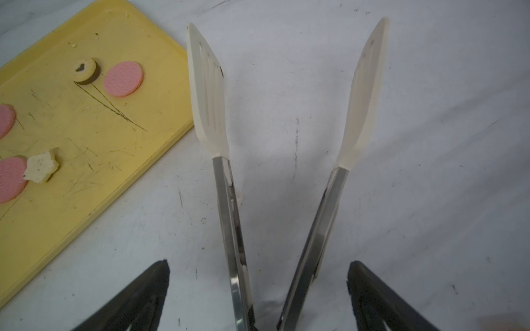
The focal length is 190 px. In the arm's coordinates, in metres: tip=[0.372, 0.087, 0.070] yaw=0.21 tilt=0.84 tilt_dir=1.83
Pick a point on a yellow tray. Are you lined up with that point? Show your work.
Yellow tray: pixel (107, 136)
Going straight down, the gripper lands at: (263, 262)
Error right in the image ~ -0.155 m
Error up in the image ~ 0.106 m
Image right, in the arm's axes = (cos(yaw), sin(yaw)) = (cos(0.21), sin(0.21)) = (0.978, 0.208)
Image up, in the arm's axes = (-sin(yaw), cos(yaw)) = (-0.208, 0.978)
Move = error right * image right + error up * image up = -0.155 * (0.978, 0.208) + 0.106 * (-0.208, 0.978) = (-0.174, 0.071) m
New position = tip + move = (0.372, 0.087) + (-0.174, 0.071) = (0.198, 0.158) m
Length of the move = sqrt((-0.174)**2 + 0.071**2) = 0.188 m
Lined up (within 0.02 m)? 0.188 >= 0.02, so no
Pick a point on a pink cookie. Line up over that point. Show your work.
Pink cookie: pixel (124, 77)
Going straight down, the gripper lands at: (263, 262)
Error right in the image ~ -0.152 m
Error up in the image ~ 0.171 m
Image right, in the arm's axes = (cos(yaw), sin(yaw)) = (cos(0.21), sin(0.21)) = (0.978, 0.208)
Image up, in the arm's axes = (-sin(yaw), cos(yaw)) = (-0.208, 0.978)
Move = error right * image right + error up * image up = -0.152 * (0.978, 0.208) + 0.171 * (-0.208, 0.978) = (-0.184, 0.136) m
New position = tip + move = (0.372, 0.087) + (-0.184, 0.136) = (0.188, 0.223) m
Length of the move = sqrt((-0.184)**2 + 0.136**2) = 0.229 m
Lined up before moving (within 0.02 m)? 0.229 >= 0.02, so no
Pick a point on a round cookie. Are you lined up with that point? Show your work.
Round cookie: pixel (85, 70)
Going straight down, the gripper lands at: (263, 262)
Error right in the image ~ -0.196 m
Error up in the image ~ 0.180 m
Image right, in the arm's axes = (cos(yaw), sin(yaw)) = (cos(0.21), sin(0.21)) = (0.978, 0.208)
Image up, in the arm's axes = (-sin(yaw), cos(yaw)) = (-0.208, 0.978)
Move = error right * image right + error up * image up = -0.196 * (0.978, 0.208) + 0.180 * (-0.208, 0.978) = (-0.229, 0.135) m
New position = tip + move = (0.372, 0.087) + (-0.229, 0.135) = (0.143, 0.222) m
Length of the move = sqrt((-0.229)**2 + 0.135**2) = 0.266 m
Lined up (within 0.02 m)? 0.266 >= 0.02, so no
